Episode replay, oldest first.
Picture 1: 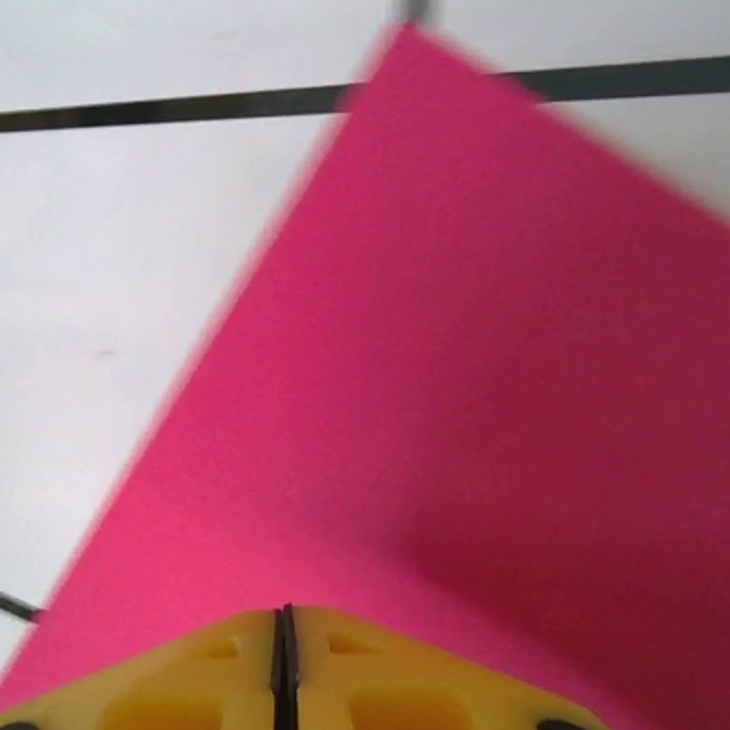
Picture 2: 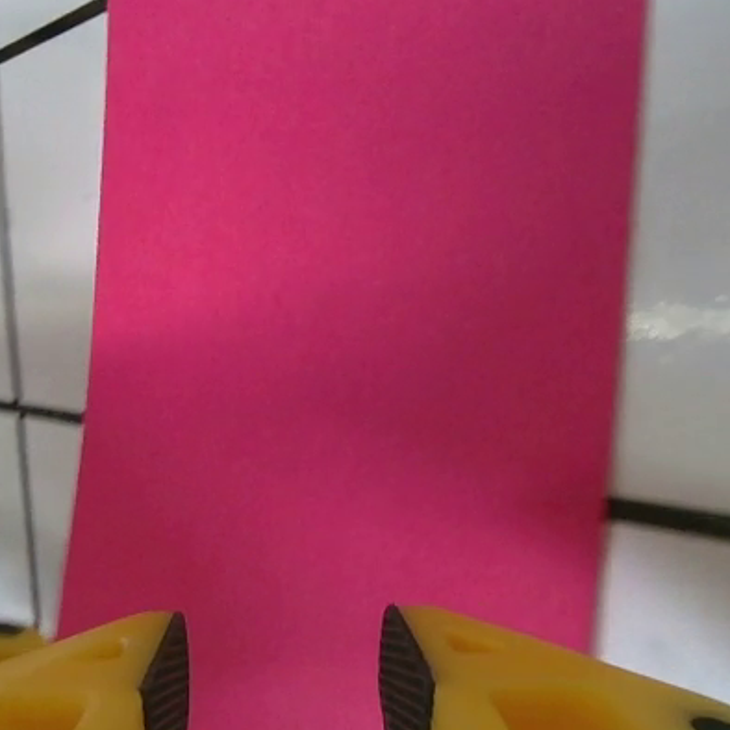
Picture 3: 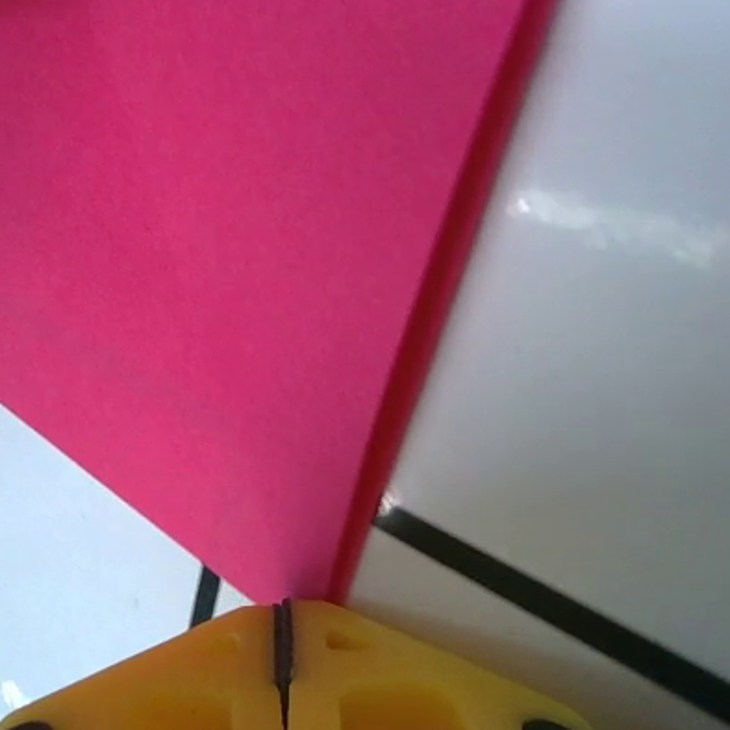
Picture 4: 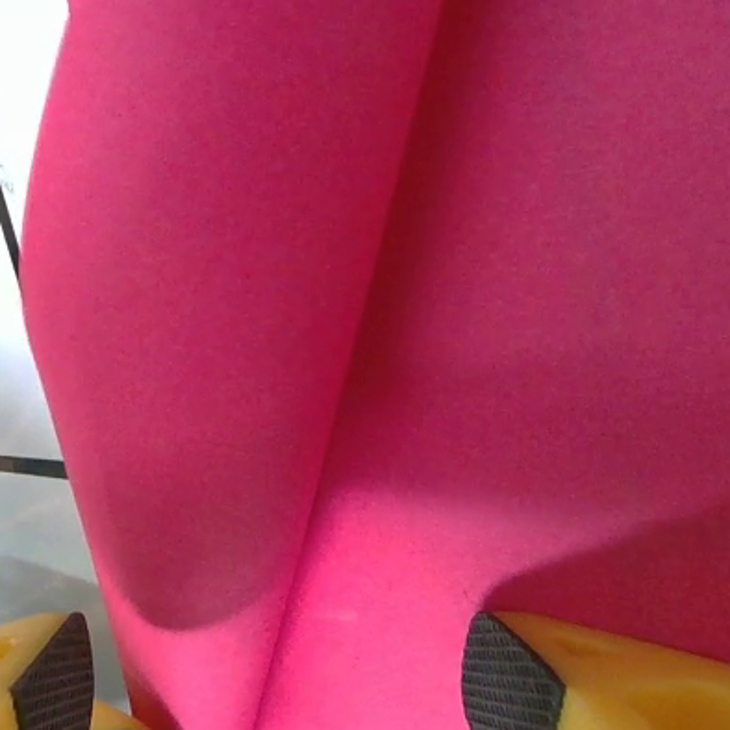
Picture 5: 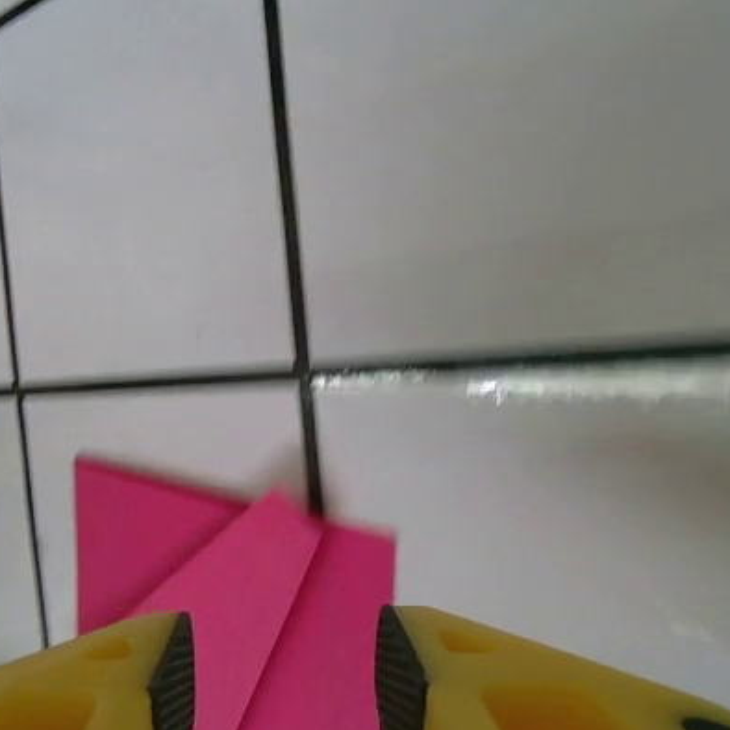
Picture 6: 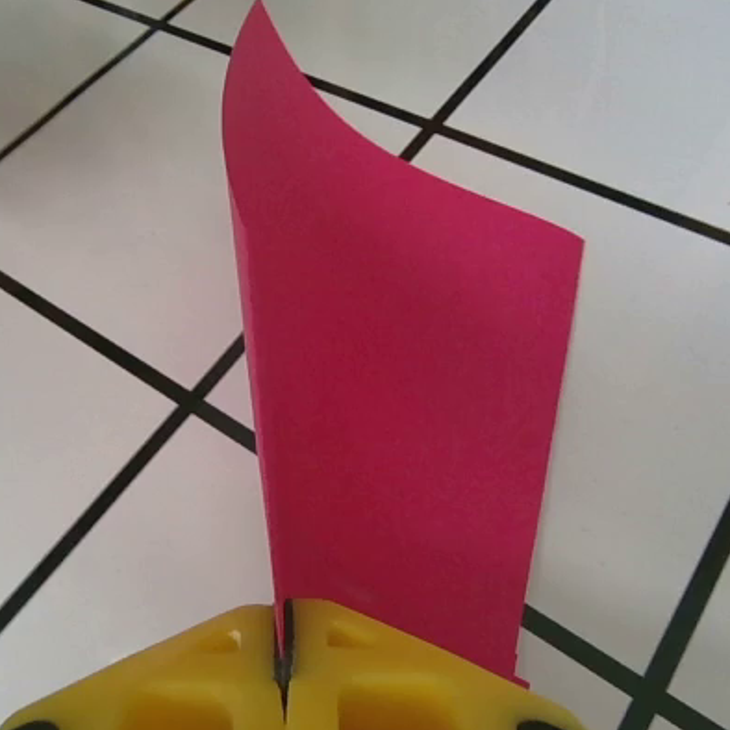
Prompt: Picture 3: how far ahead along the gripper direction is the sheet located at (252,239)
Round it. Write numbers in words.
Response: two centimetres

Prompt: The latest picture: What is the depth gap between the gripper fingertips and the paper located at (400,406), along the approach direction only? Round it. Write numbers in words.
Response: six centimetres

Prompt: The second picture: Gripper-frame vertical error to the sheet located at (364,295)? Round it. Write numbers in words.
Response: up by three centimetres

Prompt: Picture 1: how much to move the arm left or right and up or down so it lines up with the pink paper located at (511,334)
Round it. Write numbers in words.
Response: right by three centimetres, up by three centimetres

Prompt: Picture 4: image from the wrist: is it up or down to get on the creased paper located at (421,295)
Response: up

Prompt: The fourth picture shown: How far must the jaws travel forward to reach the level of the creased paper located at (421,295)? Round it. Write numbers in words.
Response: one centimetre

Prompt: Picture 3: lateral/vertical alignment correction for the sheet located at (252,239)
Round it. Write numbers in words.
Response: left by zero centimetres, up by five centimetres

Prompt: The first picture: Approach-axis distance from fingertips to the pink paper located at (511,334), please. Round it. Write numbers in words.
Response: two centimetres

